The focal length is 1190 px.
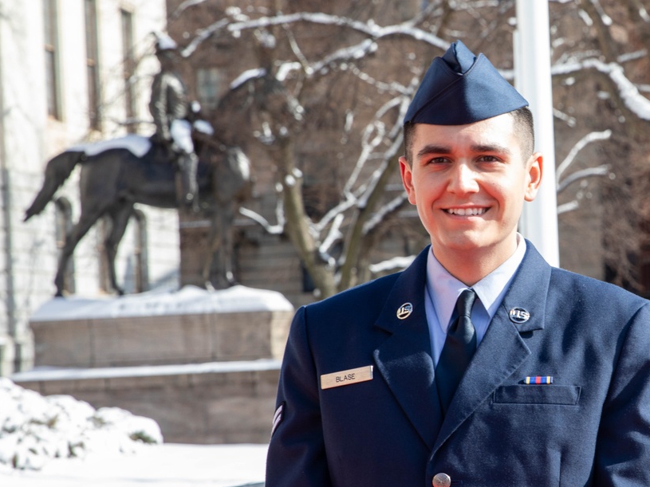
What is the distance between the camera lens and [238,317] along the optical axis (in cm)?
1711

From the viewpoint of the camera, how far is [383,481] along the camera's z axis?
8.18 ft

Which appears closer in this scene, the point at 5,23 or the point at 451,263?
the point at 451,263

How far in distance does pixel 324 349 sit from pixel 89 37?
3064cm

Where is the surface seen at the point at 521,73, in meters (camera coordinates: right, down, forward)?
(1.30, -1.12, 7.84)

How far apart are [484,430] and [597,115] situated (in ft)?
85.5

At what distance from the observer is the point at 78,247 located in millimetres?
31236

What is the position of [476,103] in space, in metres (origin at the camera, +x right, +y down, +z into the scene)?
(0.32, -0.30, 2.54)

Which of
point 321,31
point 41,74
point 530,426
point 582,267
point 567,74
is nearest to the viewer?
point 530,426

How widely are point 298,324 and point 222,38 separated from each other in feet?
64.6

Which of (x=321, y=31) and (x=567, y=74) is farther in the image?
(x=321, y=31)

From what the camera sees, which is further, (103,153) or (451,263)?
(103,153)

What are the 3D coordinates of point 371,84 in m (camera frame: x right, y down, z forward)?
(1.00, -3.42, 25.61)

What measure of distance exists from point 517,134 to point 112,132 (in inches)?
931

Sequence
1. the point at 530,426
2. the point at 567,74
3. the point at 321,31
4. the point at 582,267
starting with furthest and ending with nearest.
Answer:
1. the point at 582,267
2. the point at 321,31
3. the point at 567,74
4. the point at 530,426

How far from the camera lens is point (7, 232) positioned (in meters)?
27.2

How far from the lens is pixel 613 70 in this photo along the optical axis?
55.3ft

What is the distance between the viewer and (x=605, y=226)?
2981 cm

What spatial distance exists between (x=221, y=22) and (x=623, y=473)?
741 inches

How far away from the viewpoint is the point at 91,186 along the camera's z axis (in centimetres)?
1794

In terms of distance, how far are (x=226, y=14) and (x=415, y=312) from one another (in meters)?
20.0

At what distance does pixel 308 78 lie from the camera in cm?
1998

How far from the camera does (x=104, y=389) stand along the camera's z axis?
16899mm
